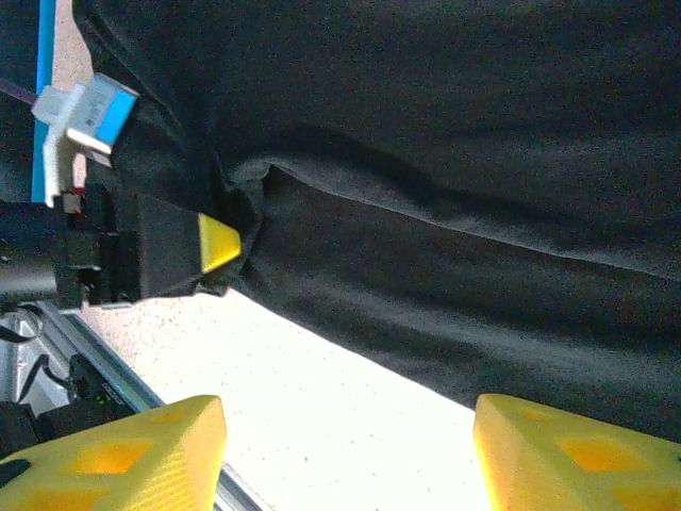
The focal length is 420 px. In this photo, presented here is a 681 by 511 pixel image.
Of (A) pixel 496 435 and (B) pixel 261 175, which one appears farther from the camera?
(B) pixel 261 175

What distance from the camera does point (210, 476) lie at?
0.282ft

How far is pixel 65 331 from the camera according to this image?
541 mm

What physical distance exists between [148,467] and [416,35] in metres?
0.23

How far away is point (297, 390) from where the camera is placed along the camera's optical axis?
302 mm

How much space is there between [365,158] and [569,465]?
0.668 ft

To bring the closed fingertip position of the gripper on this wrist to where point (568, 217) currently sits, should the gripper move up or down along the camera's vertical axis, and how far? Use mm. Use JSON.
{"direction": "up", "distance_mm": 54}

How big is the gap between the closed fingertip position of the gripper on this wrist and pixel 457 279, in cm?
14.1

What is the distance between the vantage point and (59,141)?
0.758 feet

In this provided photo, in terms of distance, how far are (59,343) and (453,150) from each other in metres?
0.58

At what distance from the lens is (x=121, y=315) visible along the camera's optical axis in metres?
0.45

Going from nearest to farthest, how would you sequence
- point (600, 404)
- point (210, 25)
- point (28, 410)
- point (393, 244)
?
point (600, 404), point (393, 244), point (210, 25), point (28, 410)

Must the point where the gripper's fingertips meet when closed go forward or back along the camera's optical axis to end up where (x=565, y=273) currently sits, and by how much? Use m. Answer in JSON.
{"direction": "forward", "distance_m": 0.097}

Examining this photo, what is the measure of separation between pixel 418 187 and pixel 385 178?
0.02 m

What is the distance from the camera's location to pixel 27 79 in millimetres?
557

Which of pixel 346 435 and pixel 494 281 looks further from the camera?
pixel 346 435

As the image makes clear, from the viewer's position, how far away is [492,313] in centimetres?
21.0

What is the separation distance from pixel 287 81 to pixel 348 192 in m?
0.09

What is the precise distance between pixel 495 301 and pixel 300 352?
0.15m

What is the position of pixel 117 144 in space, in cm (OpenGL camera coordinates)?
(-13.3, 6.8, -24.5)

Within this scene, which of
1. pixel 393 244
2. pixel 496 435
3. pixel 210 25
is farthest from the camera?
pixel 210 25

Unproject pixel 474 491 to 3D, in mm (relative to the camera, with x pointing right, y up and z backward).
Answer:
(73, -128, -228)

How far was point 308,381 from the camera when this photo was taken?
0.29 metres

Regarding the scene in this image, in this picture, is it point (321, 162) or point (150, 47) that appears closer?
point (321, 162)

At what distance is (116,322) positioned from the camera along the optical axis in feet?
1.51

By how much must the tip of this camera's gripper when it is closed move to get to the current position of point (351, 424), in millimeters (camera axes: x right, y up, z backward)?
(5, -74, -182)

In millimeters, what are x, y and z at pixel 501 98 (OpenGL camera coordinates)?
(77, 78, -200)
